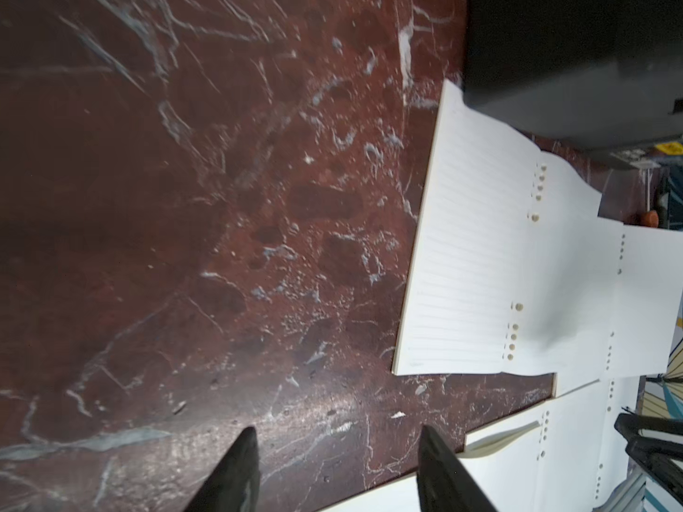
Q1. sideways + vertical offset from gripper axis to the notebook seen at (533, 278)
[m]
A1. The alignment correction needed for the notebook seen at (533, 278) in gripper coordinates is 0.205 m to the right and 0.075 m down.

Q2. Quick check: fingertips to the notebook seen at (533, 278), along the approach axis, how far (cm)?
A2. Approximately 22.2 cm.

